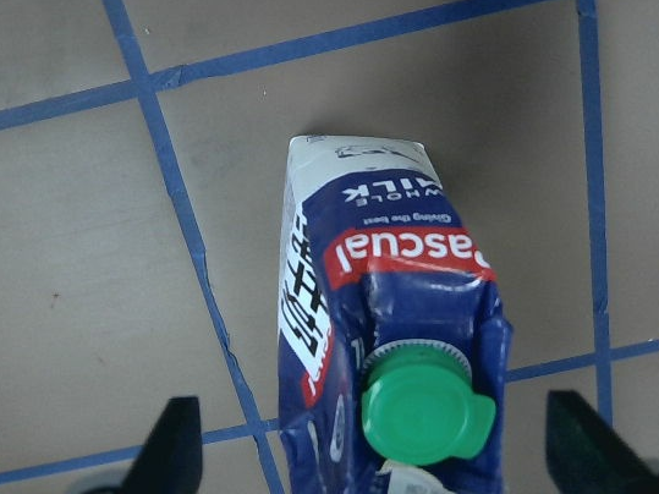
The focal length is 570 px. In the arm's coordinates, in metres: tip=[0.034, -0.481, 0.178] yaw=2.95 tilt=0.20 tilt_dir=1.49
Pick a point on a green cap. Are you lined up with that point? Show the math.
Green cap: at (424, 417)
Going straight down, the gripper lands at: (369, 405)
Offset right in the image: about 0.013 m
Offset up in the image: about 0.006 m (measured in the arm's xy plane; from this camera angle, the point appears below the landing spot)
Image right, in the arm's axes = (cos(yaw), sin(yaw)) = (cos(2.95), sin(2.95)) = (-0.982, 0.190)
Image up, in the arm's axes = (-sin(yaw), cos(yaw)) = (-0.190, -0.982)
Move = offset right * image right + offset up * image up = 0.013 * (-0.982, 0.190) + 0.006 * (-0.190, -0.982) = (-0.014, -0.003) m
Target = tip + move = (0.034, -0.481) + (-0.014, -0.003) = (0.020, -0.484) m
Length of the move = sqrt((-0.014)^2 + (-0.003)^2) = 0.014 m
Lined up (within 0.02 m)? 0.014 < 0.02, so yes
